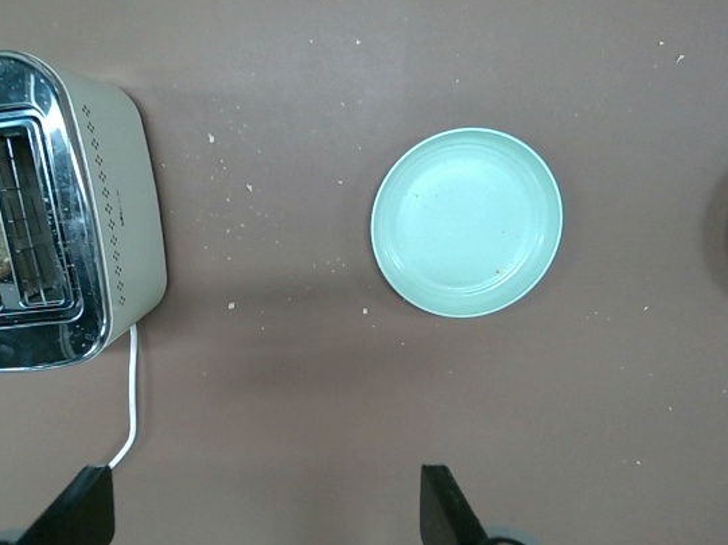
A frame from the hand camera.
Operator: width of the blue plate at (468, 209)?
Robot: about 19.6 cm
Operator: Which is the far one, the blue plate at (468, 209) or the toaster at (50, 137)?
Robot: the blue plate
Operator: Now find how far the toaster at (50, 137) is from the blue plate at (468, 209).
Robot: about 40.3 cm
